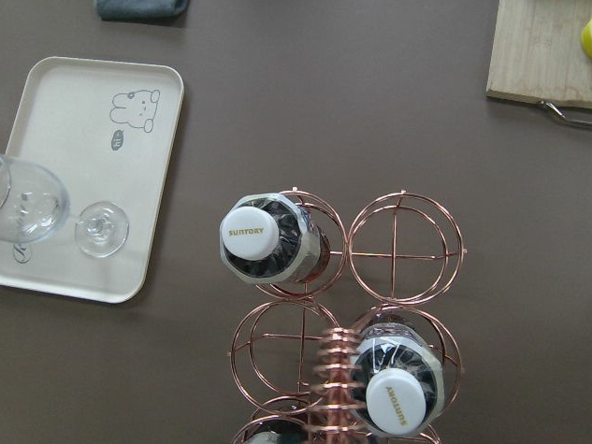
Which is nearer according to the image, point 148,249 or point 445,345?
point 445,345

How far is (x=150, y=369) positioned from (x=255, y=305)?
0.145m

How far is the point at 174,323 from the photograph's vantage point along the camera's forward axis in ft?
1.691

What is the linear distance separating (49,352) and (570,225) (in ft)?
2.060

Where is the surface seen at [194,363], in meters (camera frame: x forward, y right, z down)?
(0.504, -0.118, 0.164)

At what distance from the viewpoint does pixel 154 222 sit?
21.11 inches

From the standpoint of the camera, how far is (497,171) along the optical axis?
1.665 ft

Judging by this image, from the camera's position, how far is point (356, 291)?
0.500m

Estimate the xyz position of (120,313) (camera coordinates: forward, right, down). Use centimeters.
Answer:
(52.5, -21.2, 11.1)

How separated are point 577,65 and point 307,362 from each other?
0.465 meters

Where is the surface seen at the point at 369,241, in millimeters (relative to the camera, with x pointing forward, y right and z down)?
(509, 87, 23)

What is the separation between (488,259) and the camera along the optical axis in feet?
1.610

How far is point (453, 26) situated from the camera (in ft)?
1.793

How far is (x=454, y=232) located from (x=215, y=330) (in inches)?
11.81

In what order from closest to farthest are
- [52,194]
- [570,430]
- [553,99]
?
[52,194], [570,430], [553,99]

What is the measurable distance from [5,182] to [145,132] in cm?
22.8

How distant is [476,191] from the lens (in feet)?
1.660

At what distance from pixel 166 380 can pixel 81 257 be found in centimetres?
18.7

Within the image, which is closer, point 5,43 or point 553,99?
point 553,99

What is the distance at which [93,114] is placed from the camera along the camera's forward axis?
1.900 feet

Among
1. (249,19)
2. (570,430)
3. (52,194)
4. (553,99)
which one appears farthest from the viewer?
(249,19)

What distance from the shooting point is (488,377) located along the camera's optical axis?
468 mm
